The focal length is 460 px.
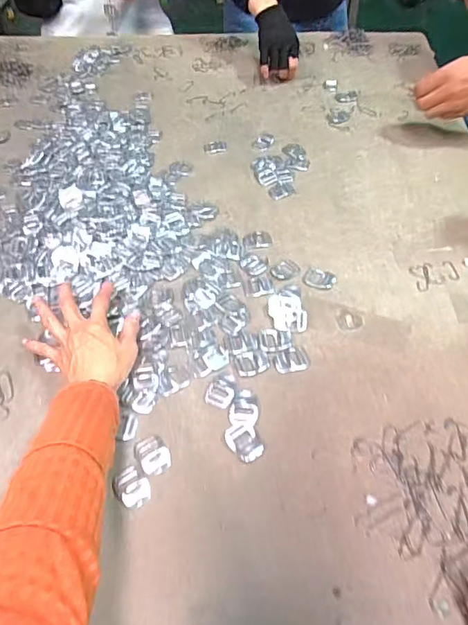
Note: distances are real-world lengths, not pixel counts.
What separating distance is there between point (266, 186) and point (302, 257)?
0.165 m

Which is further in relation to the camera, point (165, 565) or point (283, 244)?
point (283, 244)

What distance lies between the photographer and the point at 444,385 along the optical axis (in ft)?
1.664

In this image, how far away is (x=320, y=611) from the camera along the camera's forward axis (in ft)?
1.236

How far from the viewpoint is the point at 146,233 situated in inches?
25.13

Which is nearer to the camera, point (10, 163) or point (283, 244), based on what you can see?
point (283, 244)

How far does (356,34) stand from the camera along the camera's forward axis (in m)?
1.052

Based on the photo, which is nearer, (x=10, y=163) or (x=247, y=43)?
(x=10, y=163)

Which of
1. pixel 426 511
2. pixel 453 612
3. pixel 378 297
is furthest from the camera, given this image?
pixel 378 297

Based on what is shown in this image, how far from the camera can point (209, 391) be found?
0.502 m

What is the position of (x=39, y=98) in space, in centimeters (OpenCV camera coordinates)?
(-39.5, -43.4, 92.8)

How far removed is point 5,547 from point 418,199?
674 mm

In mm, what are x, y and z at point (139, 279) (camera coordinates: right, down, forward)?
(-124, -43, 600)

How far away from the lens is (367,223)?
67.1 cm

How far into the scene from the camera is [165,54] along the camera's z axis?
3.390ft

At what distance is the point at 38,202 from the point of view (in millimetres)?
702

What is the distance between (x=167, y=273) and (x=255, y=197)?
202mm

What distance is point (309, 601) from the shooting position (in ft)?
1.247

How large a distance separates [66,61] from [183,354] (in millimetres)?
876

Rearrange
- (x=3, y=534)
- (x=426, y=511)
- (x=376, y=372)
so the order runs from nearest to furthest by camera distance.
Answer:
(x=3, y=534)
(x=426, y=511)
(x=376, y=372)

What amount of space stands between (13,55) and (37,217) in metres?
0.616

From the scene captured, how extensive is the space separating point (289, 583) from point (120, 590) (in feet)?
0.469

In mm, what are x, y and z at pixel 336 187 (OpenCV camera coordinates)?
(161, -197, 721)
